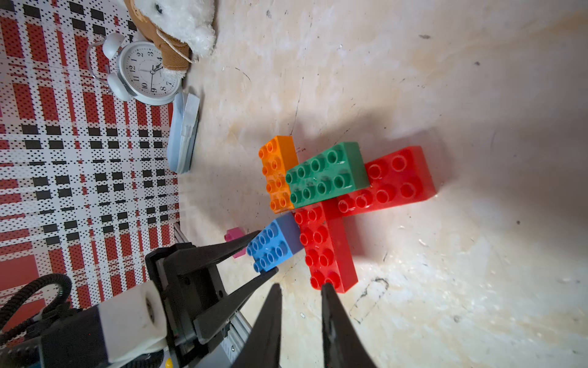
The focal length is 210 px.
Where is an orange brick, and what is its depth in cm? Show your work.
Pixel: (277, 171)
Edge pixels: (274, 137), (290, 210)
Apparent size = √((290 − 274)² + (210 − 137)²) = 75 px
True size ≈ 6.3 cm
Depth = focal length × true size / apparent size = 210 × 6.3 / 75 = 17.6 cm
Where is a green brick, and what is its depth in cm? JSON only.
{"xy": [328, 175], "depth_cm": 14.6}
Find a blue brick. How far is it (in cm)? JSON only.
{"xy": [274, 245], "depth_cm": 18.0}
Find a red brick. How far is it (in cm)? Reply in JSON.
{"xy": [324, 245], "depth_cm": 15.7}
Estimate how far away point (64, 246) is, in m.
0.54
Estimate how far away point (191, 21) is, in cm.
30.3
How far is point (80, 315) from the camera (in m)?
0.11
